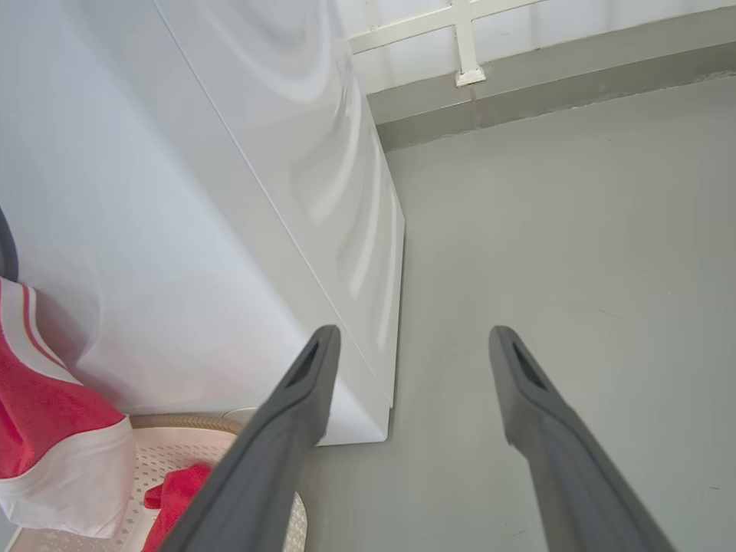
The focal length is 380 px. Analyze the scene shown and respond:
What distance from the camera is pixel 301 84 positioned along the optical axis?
36.1 cm

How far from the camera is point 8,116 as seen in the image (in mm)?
201

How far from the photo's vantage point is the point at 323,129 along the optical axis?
0.397 m

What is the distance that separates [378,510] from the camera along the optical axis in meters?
0.394

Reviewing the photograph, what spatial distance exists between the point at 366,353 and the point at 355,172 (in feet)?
0.738

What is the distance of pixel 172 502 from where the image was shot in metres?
0.387

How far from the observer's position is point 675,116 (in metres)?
0.753

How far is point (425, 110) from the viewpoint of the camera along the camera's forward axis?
0.990 metres

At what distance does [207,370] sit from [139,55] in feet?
0.778

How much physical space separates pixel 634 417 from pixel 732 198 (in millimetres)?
432

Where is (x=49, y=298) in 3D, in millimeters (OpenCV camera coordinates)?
(-253, 18, 316)

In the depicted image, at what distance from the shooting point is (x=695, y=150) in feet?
2.145

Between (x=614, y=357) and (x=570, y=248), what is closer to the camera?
(x=614, y=357)

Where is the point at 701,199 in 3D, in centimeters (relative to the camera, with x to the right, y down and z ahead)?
(53.5, -12.5, 56.2)

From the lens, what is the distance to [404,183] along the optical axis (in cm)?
90.1

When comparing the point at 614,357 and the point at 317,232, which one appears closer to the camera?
the point at 317,232

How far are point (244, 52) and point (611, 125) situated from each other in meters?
0.837

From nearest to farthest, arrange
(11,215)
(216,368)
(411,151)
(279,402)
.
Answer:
(279,402), (11,215), (216,368), (411,151)

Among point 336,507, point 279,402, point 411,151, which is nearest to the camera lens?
point 279,402

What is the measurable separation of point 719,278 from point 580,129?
506 mm

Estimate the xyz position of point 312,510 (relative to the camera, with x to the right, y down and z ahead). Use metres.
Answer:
(-0.065, 0.271, 0.419)

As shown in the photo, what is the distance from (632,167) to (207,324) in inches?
30.08
